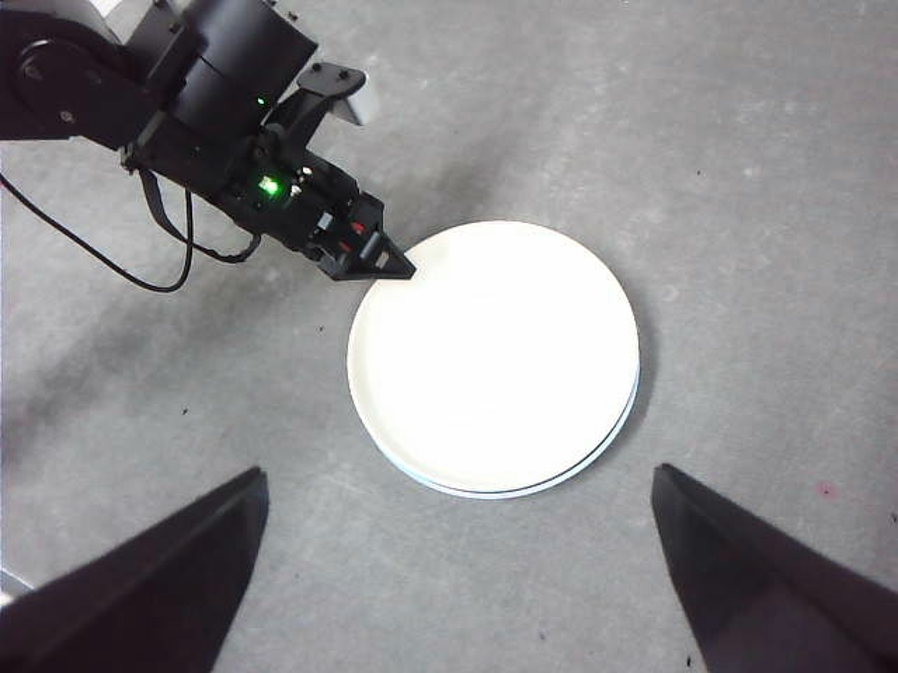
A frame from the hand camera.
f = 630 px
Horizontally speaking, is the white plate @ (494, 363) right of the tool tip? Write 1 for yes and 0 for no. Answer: 1
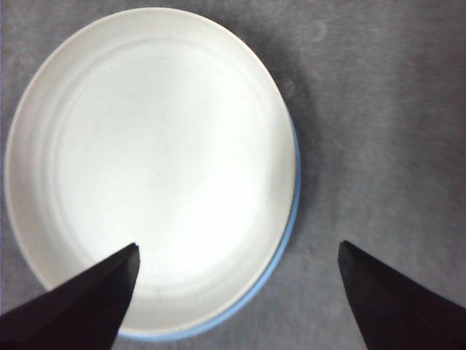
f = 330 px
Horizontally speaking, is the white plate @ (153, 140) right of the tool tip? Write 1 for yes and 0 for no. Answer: 0
